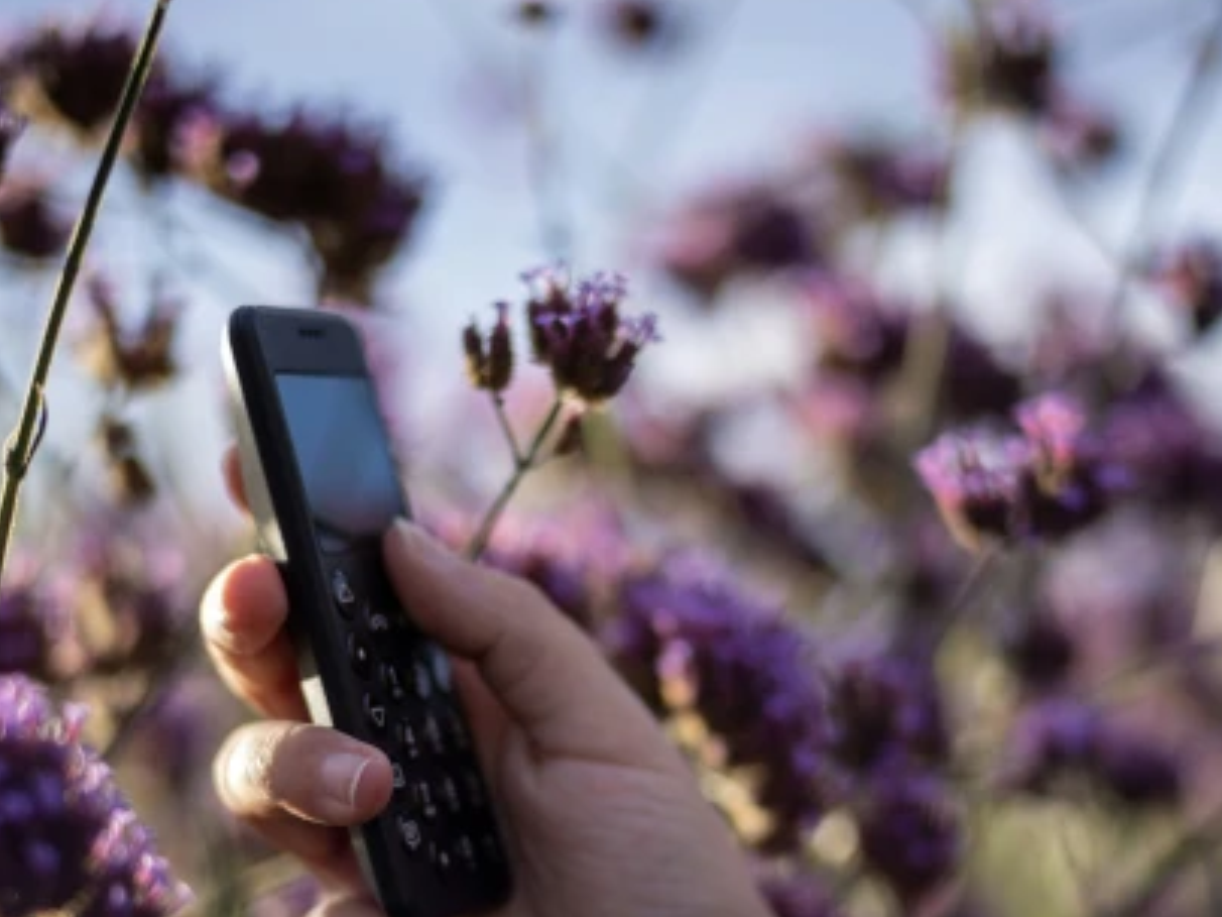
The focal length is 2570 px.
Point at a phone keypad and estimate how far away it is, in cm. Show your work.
Location: (415, 739)
Edges: (352, 555), (470, 894)
Size in the image = sqrt((470 - 352)^2 + (894 - 555)^2) = 359 px
True size: about 6.3 cm
Depth = focal length * true size / size in the image = 2570 * 6.3 / 359 = 45.1 cm
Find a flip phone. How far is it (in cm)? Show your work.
Location: (358, 609)
Edges: (267, 307), (455, 912)
Size in the image = sqrt((455 - 267)^2 + (912 - 307)^2) = 634 px
True size: about 10.9 cm
Depth = focal length * true size / size in the image = 2570 * 10.9 / 634 = 44.2 cm
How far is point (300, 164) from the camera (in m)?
0.526
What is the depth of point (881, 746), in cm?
56.1
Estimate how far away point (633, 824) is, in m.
0.467
